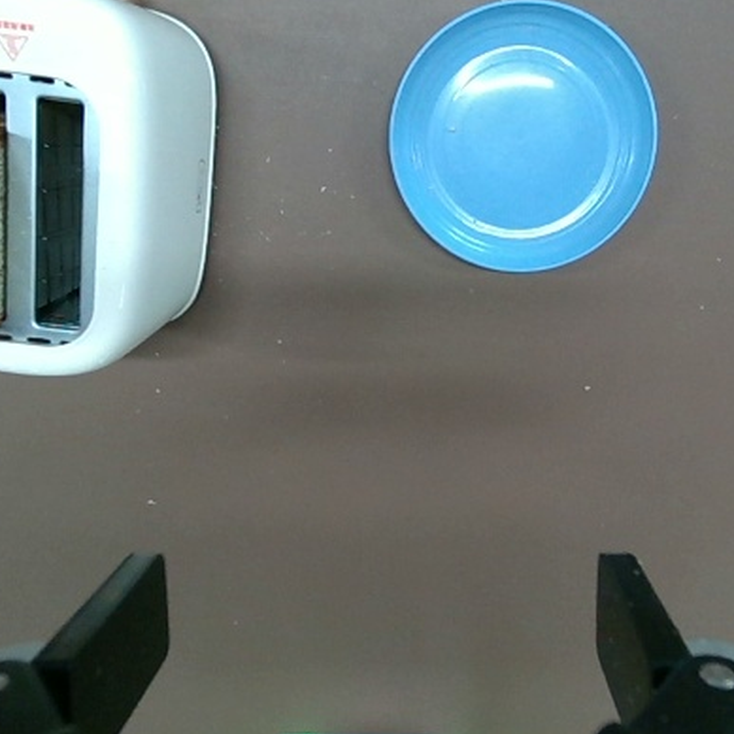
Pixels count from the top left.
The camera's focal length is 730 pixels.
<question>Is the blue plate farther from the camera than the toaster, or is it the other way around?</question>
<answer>blue plate</answer>
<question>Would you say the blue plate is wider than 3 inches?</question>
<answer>yes</answer>
